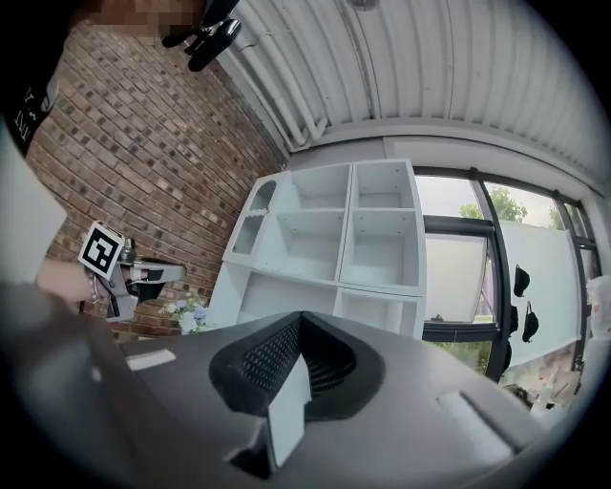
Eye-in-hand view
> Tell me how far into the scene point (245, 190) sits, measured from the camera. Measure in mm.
1071 millimeters
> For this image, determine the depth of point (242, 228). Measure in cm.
84.7 centimeters
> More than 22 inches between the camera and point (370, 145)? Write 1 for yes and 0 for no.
1
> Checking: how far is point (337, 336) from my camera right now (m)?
0.071 meters
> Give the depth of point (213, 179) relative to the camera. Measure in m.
0.811 meters
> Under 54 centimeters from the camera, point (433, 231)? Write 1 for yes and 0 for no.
0
